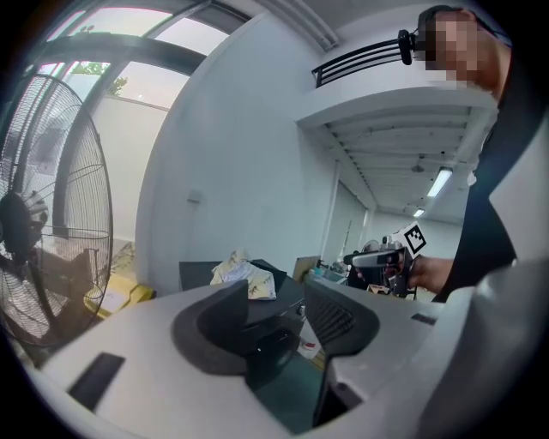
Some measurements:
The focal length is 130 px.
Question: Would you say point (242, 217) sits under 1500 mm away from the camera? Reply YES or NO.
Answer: YES

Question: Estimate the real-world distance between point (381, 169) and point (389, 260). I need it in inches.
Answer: 117.4 in

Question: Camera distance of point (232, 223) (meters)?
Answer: 1.054 m

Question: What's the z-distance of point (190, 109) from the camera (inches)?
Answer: 26.8 in

